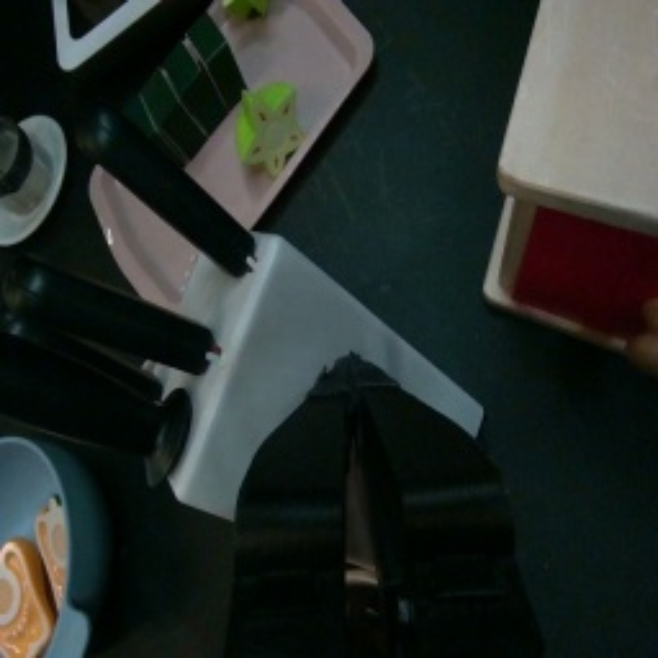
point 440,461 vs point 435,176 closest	Point 440,461
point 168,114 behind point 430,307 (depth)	4 cm
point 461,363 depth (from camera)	22 cm
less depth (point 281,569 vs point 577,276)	Point 281,569
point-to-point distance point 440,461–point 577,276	12 cm
